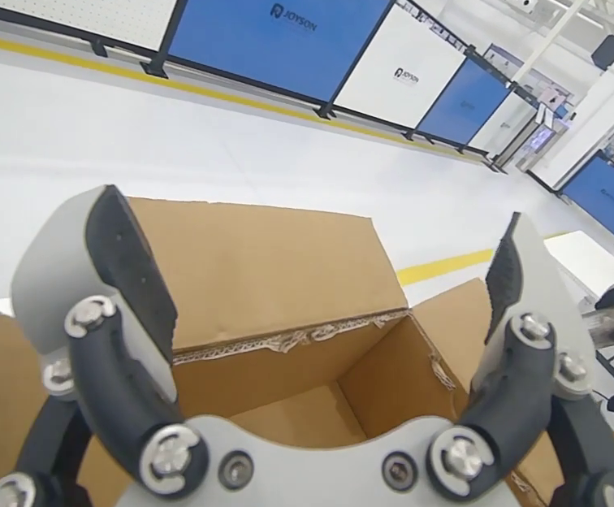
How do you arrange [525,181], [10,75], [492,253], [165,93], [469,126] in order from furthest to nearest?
[525,181] > [469,126] > [492,253] > [165,93] > [10,75]

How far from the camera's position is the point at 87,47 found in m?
1.97

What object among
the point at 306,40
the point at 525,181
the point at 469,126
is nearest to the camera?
the point at 306,40

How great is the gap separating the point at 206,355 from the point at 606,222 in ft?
26.65

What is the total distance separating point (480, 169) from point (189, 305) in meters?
5.31

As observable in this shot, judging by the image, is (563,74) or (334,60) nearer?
(334,60)

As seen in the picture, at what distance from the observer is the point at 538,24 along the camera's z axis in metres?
6.70

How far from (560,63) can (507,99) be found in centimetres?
339.5

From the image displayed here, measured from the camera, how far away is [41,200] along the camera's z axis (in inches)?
47.83

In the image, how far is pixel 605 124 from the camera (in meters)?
5.74

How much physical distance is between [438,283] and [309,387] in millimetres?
1848

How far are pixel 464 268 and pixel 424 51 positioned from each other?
197.1 centimetres

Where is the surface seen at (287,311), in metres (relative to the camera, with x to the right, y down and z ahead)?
(-0.016, 0.048, 0.338)

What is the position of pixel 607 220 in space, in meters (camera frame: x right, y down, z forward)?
(5.213, -0.540, 6.435)

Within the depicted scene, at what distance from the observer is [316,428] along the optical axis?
47.4 cm

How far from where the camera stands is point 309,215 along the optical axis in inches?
16.26

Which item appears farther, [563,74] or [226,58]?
[563,74]

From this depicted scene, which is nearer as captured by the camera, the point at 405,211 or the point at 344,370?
the point at 344,370

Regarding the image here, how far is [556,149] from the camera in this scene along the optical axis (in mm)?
6294

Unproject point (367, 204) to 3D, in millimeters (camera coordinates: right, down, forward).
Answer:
(388, -313, 2443)

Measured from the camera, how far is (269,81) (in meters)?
2.66

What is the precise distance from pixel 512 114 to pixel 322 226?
5.71m

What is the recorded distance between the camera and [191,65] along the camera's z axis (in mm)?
2275
